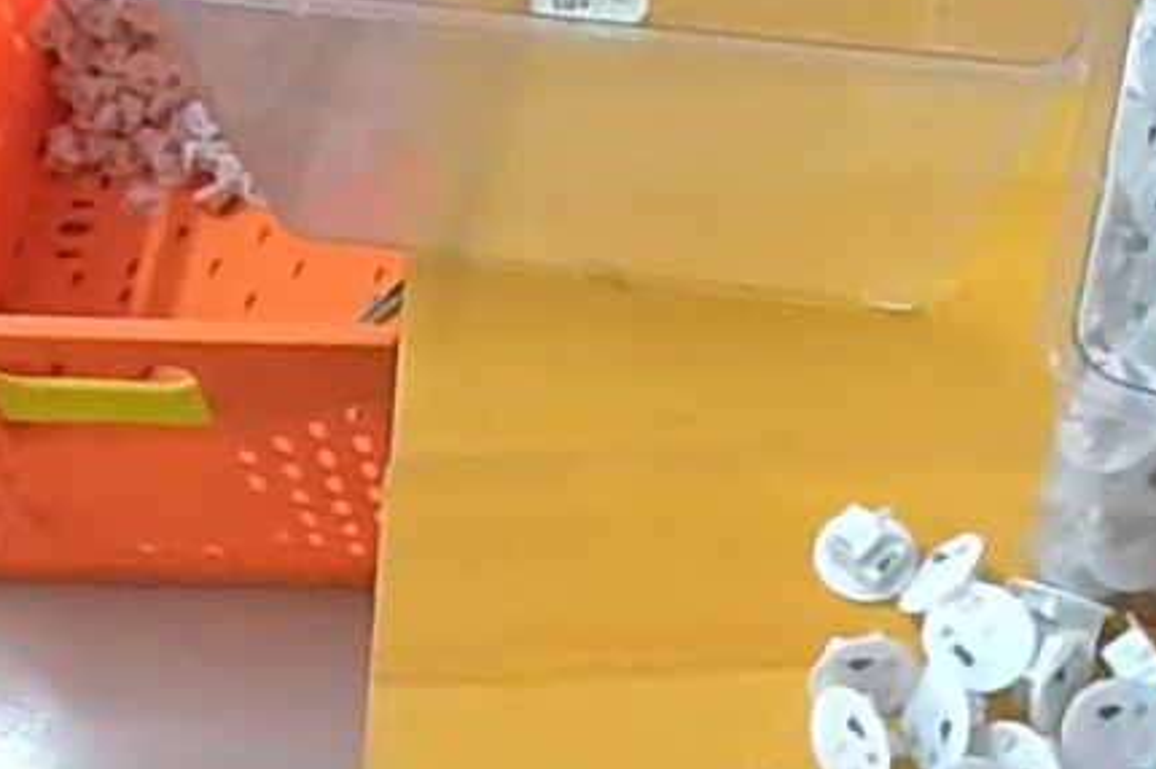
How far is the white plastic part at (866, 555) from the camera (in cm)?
49.1
